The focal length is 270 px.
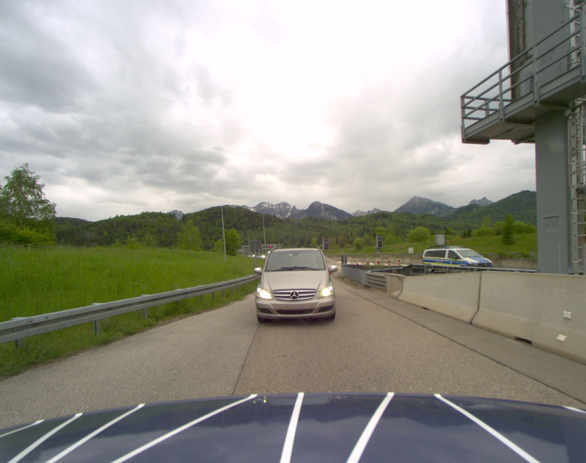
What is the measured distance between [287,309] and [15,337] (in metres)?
4.28

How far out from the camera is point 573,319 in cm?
351

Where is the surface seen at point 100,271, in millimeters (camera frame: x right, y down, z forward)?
(-7603, 1637, 10727)

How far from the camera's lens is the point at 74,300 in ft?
24.6

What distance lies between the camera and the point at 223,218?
90.5 ft

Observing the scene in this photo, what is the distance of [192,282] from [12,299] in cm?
712

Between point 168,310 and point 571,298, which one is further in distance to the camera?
point 168,310

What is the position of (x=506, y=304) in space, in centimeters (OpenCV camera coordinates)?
(396, 135, 465)

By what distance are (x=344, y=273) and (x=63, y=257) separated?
16.0 metres

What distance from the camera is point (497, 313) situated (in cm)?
481

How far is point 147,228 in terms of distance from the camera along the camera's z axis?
38.3 m

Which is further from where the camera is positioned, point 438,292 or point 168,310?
point 168,310

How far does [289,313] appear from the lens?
550 centimetres

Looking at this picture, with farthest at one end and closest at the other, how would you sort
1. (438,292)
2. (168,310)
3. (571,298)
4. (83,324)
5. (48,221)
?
(48,221), (168,310), (438,292), (83,324), (571,298)

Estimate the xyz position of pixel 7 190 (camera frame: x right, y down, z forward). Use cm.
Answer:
(-3131, -433, 3104)

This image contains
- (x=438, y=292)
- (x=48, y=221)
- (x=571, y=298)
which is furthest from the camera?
(x=48, y=221)

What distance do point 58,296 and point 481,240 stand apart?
65531 mm

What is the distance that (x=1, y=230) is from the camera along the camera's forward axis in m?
16.1

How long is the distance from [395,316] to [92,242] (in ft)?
131

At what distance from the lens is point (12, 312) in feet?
19.7

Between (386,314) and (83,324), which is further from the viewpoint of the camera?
(386,314)

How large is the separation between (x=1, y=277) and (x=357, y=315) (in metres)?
9.86

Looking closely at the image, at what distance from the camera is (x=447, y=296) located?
251 inches
